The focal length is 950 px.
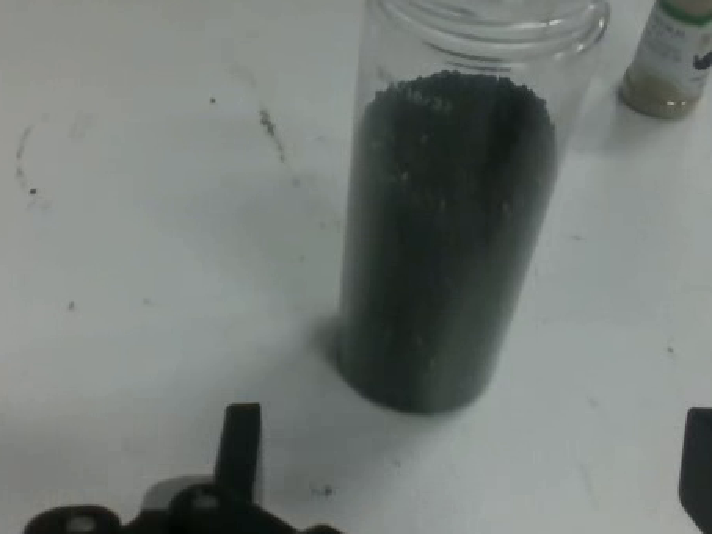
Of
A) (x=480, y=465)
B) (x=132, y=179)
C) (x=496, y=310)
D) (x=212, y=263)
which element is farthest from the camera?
(x=132, y=179)

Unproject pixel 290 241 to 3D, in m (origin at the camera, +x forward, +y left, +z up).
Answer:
(0.410, 0.028, 0.011)

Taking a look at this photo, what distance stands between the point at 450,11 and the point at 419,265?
0.09m

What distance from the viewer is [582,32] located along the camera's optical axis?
0.777 ft

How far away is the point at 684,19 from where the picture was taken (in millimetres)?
443

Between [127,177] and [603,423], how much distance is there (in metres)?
0.23

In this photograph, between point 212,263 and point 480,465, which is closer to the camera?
point 480,465

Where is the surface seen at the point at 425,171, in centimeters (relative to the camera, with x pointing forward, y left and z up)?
(26.1, -1.9, 2.6)

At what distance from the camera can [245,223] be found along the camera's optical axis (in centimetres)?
41.6

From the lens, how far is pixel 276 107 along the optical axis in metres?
0.47

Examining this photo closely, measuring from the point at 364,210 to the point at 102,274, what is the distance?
149 millimetres

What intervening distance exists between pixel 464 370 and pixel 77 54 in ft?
0.91

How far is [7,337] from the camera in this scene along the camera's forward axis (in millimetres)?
366

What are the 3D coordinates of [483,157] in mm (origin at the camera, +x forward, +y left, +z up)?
(255, -34, 29)

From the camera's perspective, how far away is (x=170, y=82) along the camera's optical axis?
1.566ft

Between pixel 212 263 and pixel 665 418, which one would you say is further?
pixel 212 263

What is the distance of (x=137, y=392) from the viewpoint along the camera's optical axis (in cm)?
35.4

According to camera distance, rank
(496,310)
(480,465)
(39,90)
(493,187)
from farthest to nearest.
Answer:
(39,90) → (480,465) → (496,310) → (493,187)

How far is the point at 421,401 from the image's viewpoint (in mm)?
348

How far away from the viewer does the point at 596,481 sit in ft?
1.13

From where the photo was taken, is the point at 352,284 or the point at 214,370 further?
the point at 214,370

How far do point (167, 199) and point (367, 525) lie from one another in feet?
0.58

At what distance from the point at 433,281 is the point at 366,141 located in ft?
0.17
